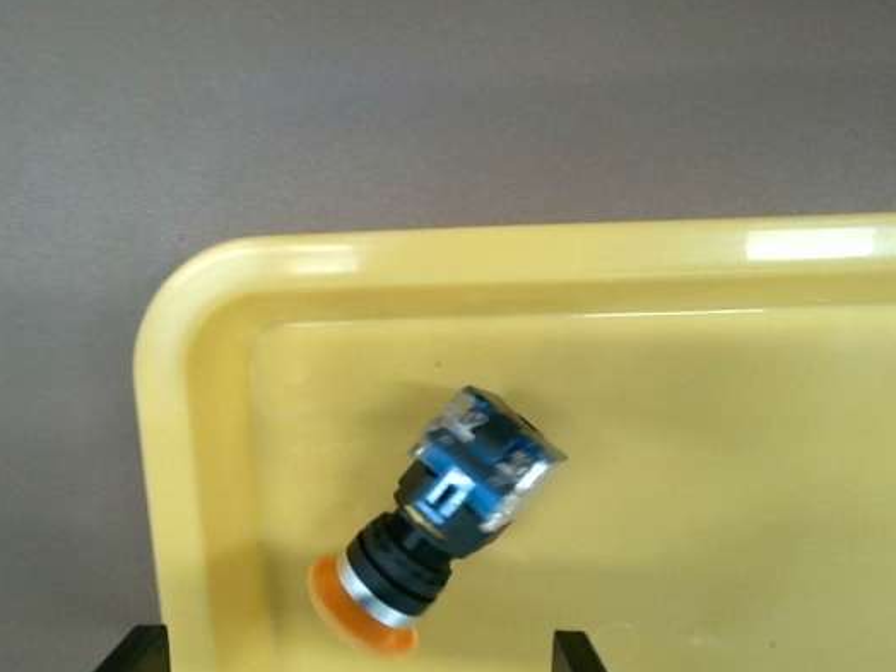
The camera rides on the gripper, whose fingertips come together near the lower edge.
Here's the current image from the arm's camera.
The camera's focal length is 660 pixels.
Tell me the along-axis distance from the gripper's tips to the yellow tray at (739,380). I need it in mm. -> 48 millimeters.
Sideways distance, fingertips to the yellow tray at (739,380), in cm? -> Right 11.4 centimeters.
